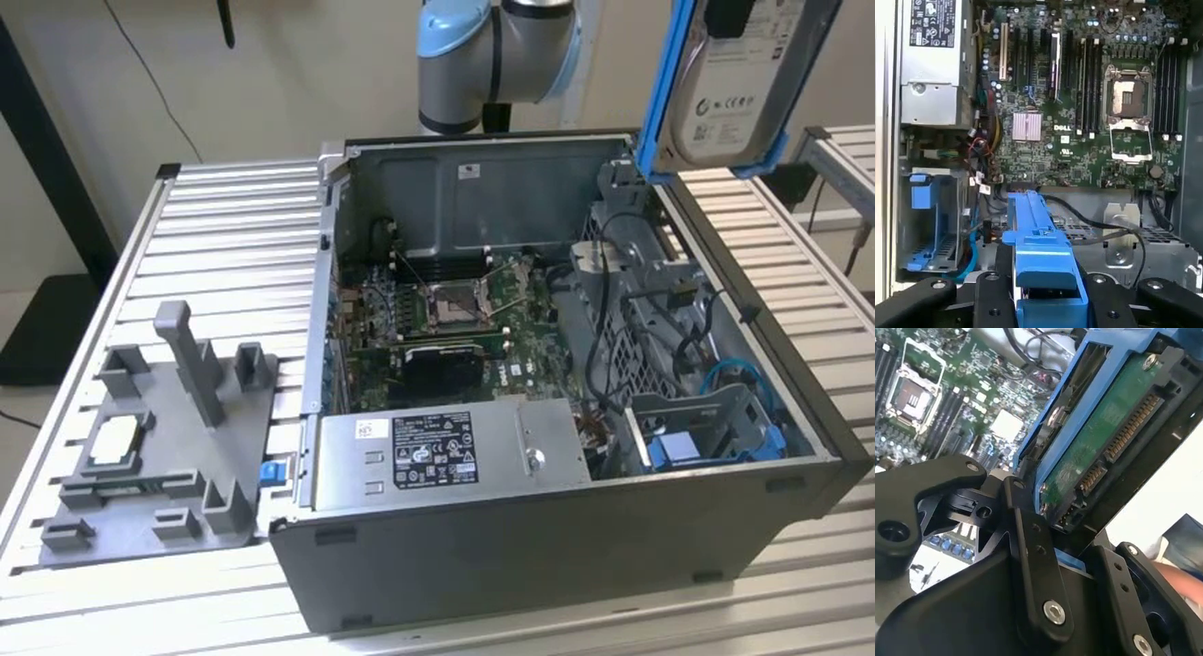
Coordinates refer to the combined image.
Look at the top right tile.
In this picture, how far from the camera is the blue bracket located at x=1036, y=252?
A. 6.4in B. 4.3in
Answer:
B.
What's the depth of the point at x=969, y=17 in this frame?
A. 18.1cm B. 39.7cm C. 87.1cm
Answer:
B.
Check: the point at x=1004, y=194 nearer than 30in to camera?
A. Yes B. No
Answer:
A.
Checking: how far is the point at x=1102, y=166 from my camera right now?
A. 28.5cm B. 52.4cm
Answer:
B.
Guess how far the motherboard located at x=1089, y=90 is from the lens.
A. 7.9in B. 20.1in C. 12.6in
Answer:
B.
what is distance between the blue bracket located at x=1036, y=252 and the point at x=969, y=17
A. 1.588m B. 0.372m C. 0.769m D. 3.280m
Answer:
B.
